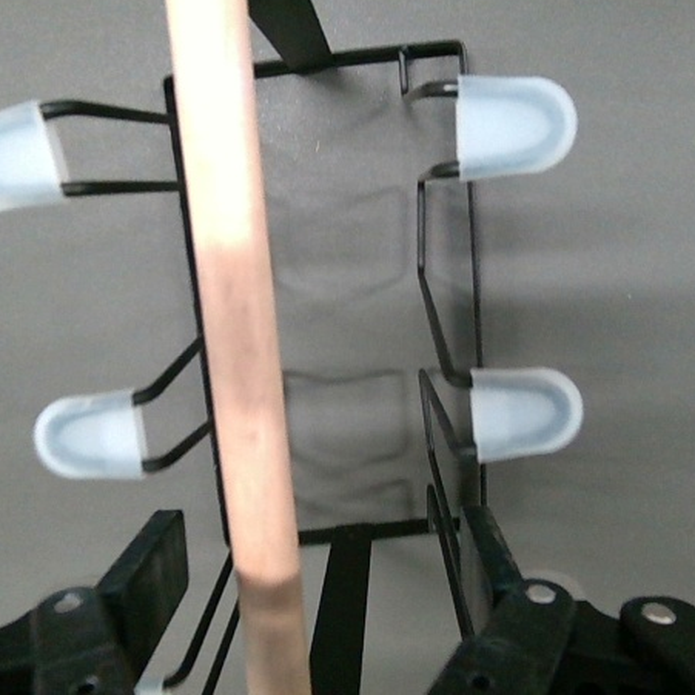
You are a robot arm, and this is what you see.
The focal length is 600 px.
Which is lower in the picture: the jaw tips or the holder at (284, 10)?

the jaw tips

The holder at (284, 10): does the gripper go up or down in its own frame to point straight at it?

up

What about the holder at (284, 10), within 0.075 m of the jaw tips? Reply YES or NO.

NO

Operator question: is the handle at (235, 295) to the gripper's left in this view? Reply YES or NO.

YES

